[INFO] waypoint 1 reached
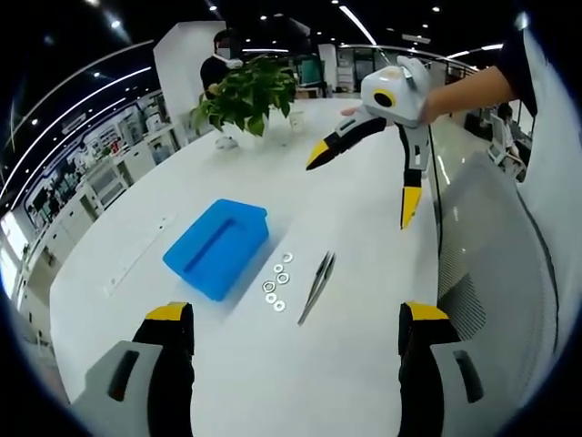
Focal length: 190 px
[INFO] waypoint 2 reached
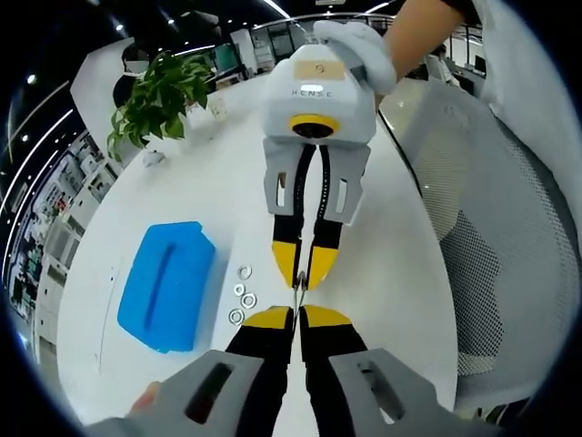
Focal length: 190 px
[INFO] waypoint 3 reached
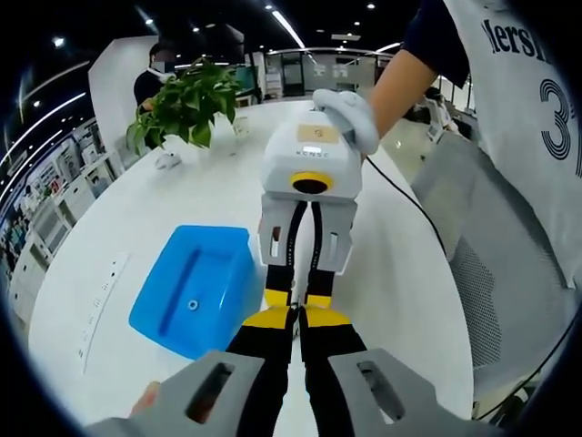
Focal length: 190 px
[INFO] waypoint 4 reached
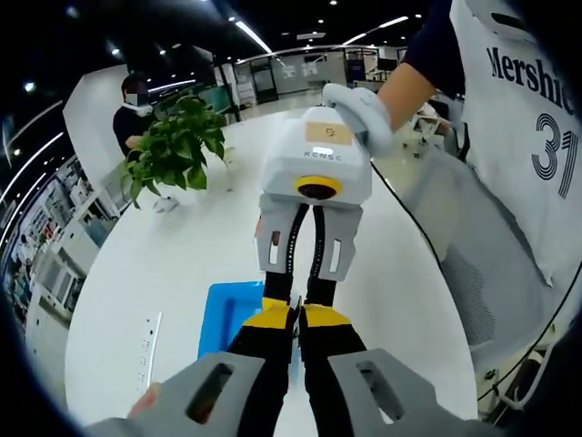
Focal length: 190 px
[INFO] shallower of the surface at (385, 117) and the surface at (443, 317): the surface at (385, 117)
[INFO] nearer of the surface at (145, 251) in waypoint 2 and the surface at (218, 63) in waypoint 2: the surface at (145, 251) in waypoint 2
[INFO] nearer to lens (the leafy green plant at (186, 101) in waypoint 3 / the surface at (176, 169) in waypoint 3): the leafy green plant at (186, 101) in waypoint 3
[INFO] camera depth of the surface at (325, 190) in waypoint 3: 127 millimeters
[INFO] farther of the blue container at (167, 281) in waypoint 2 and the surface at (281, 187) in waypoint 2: the blue container at (167, 281) in waypoint 2
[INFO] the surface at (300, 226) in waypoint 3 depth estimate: 309 millimeters
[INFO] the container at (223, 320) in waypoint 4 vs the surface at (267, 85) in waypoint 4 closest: the container at (223, 320) in waypoint 4
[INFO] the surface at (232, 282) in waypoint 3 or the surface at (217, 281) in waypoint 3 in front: the surface at (232, 282) in waypoint 3
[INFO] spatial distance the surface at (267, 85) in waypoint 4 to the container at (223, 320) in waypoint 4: 6706 millimeters
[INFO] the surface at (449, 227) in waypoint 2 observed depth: 198 millimeters
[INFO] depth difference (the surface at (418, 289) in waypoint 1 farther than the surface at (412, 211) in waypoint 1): 34 millimeters
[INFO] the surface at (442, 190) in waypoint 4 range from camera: 307 millimeters
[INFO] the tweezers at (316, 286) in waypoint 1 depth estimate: 256 millimeters
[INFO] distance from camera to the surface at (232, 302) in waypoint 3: 189 millimeters
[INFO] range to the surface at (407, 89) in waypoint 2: 2565 millimeters
